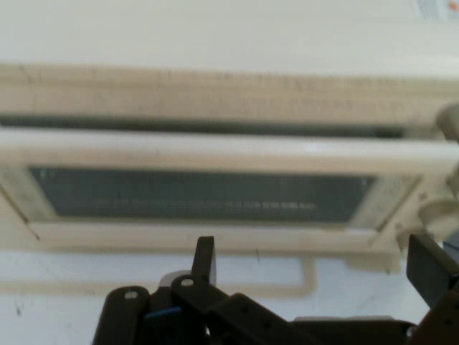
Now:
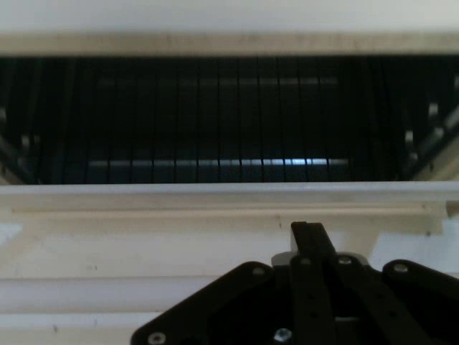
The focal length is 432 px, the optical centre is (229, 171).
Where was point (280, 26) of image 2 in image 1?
[245, 72]
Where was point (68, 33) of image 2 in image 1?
[99, 71]
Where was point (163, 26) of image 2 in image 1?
[165, 68]
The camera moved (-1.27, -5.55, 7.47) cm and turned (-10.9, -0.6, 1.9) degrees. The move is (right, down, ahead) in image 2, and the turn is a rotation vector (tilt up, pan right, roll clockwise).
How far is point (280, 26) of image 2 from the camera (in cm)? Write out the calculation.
Same point in image 1: (245, 72)
Lens distortion: small
Without the rotation = (245, 72) rotated by (10.9, 0.6, -1.9) degrees = (246, -20)
Parallax in y = -20 - 26 = -46 px
Pixels from centre = -20 - 171 = -191 px
Depth = (focal length × move down - pixels from centre × move ahead) / parallax = (432 × (-5.55) - (-191) × 7.47) / (-46) = (-2397.6 - (-1426.77)) / (-46) = -970.83 / (-46) = 21.1 cm
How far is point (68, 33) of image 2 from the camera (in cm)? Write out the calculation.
Same point in image 1: (99, 71)
Lens distortion: small
Without the rotation = (99, 71) rotated by (10.9, 0.6, -1.9) degrees = (91, -16)
Parallax in y = -16 - 33 = -49 px
Pixels from centre = -16 - 171 = -187 px
Depth = (focal length × move down - pixels from centre × move ahead) / parallax = (432 × (-5.55) - (-187) × 7.47) / (-49) = (-2397.6 - (-1396.89)) / (-49) = -1000.71 / (-49) = 20.4 cm
